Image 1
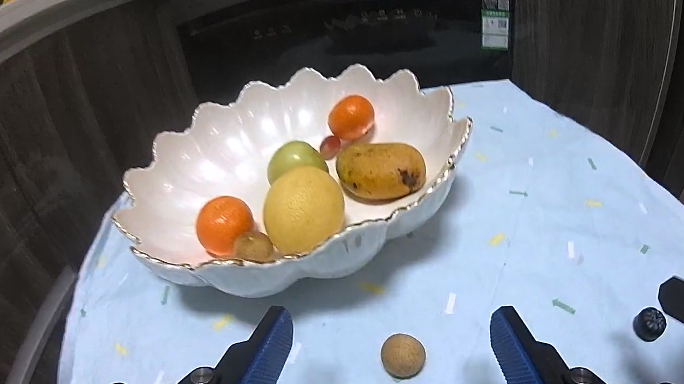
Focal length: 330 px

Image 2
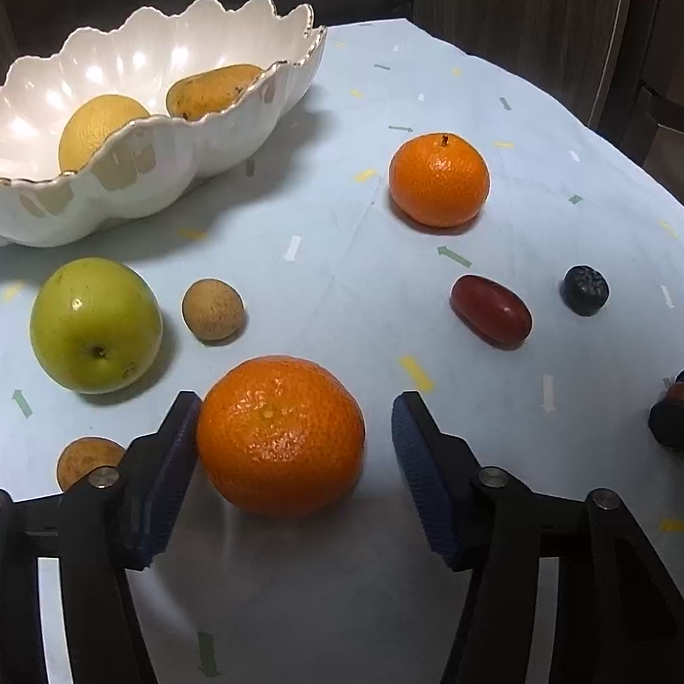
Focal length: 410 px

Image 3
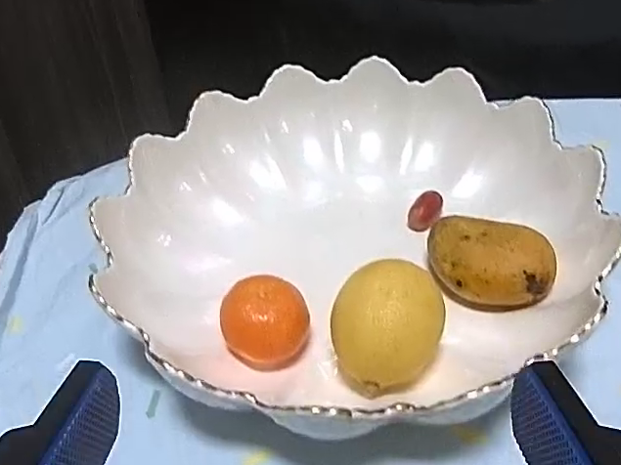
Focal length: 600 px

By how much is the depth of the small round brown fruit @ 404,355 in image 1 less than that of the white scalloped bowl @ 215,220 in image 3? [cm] 22.2 centimeters
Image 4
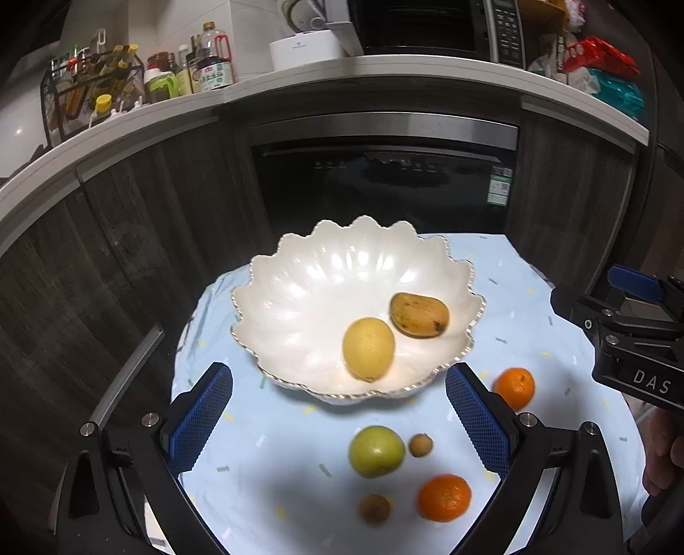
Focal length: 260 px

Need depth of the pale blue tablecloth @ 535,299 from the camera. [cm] about 30.9 centimeters
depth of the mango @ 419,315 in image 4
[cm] about 27.9 centimeters
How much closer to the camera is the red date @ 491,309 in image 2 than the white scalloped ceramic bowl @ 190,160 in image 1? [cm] 14.3 centimeters
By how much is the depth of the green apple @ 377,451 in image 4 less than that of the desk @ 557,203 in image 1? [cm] 6.7 centimeters
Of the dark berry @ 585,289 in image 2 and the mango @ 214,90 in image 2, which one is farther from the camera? the mango
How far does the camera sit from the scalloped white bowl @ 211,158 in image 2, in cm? about 16.5 centimeters
